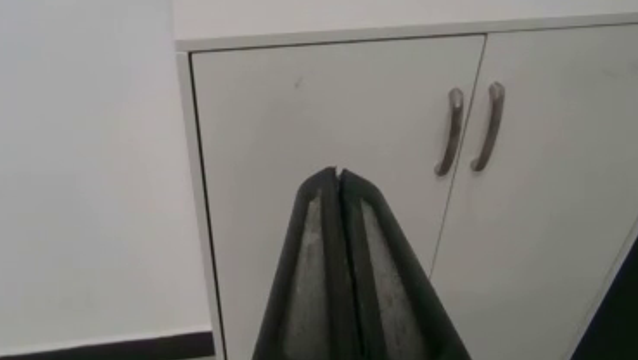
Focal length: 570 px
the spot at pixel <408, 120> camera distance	62cm
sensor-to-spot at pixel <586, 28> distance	60cm
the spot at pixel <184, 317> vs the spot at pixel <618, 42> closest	The spot at pixel <618, 42>
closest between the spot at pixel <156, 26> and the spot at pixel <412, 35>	The spot at pixel <412, 35>
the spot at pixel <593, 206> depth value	78cm
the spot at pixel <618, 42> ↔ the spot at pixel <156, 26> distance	58cm
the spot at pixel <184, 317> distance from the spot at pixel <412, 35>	86cm
